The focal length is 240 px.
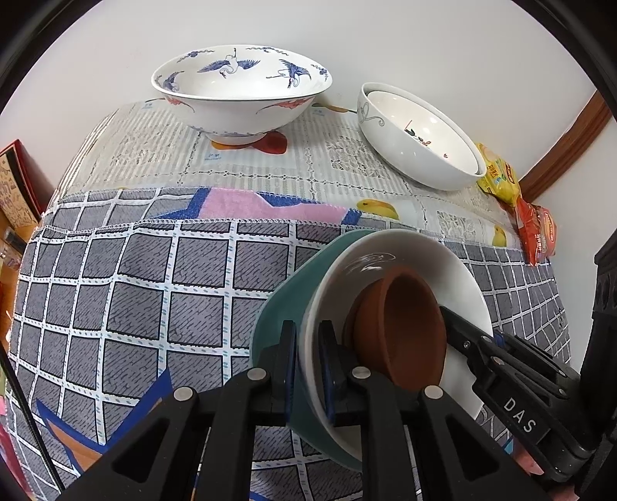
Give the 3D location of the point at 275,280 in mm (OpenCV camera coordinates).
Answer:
(-20, 9, 162)

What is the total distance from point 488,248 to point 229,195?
32.5cm

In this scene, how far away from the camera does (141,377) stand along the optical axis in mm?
108

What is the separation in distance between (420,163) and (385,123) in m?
0.055

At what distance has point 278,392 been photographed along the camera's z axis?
0.233ft

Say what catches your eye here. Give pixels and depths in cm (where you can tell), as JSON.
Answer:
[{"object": "teal plate", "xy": [278, 320], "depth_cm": 11.1}, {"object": "blue crane-patterned bowl", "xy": [239, 96]}, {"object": "white plate", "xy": [424, 262], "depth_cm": 13.3}, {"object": "grey checked cloth", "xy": [135, 289], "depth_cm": 12.9}]

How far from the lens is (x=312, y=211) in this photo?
188 millimetres

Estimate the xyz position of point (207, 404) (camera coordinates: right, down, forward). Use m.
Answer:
(-0.032, 0.045, 0.064)

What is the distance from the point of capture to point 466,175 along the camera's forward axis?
20.0 cm

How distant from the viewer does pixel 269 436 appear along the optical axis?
0.124 m

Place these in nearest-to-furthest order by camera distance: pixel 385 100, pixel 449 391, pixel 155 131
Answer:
pixel 449 391 → pixel 155 131 → pixel 385 100

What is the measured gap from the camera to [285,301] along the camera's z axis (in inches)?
4.49

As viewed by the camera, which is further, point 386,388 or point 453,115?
point 453,115

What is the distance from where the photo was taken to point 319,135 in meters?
0.262

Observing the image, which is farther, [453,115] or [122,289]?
[453,115]

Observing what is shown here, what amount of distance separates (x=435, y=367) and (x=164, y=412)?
0.437ft

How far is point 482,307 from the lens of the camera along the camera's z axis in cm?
11.8

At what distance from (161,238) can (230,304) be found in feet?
0.235
